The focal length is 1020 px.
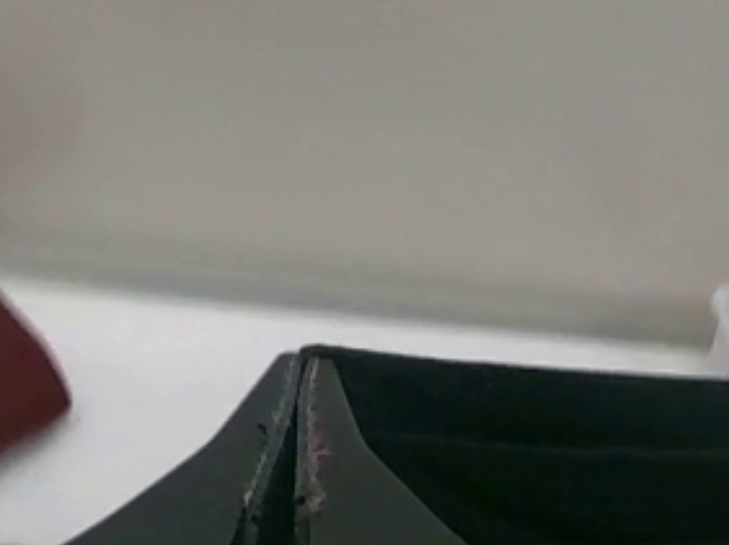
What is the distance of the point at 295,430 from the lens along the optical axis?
11.2cm

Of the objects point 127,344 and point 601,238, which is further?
point 601,238

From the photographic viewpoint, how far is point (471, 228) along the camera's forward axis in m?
0.968

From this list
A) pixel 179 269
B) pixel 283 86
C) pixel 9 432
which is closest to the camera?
pixel 9 432

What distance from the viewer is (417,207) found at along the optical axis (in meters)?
0.937

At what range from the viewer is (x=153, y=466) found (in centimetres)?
76.3

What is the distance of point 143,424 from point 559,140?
0.433m

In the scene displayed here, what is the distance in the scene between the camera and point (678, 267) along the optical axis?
1.056 metres

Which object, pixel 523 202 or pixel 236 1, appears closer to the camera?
pixel 236 1

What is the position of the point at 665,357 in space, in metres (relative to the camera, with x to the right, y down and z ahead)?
(0.313, 0.088, 1.066)

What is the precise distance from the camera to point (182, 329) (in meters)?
0.872

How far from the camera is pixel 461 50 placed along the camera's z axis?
816 millimetres

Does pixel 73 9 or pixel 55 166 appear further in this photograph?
pixel 55 166

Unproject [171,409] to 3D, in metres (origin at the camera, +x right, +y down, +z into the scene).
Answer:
(-0.153, 0.109, 0.807)

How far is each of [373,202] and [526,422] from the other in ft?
2.538

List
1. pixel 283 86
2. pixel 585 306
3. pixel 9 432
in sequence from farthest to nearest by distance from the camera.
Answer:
1. pixel 585 306
2. pixel 283 86
3. pixel 9 432

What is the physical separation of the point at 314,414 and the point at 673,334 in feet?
3.428

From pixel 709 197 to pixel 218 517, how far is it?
3.176 feet

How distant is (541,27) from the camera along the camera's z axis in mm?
811

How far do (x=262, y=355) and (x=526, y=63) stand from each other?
1.087 ft

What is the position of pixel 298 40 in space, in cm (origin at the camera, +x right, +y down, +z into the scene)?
(-5.1, -18.1, 78.6)

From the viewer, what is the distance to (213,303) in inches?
35.62

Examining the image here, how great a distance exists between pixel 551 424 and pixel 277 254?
80.3 centimetres
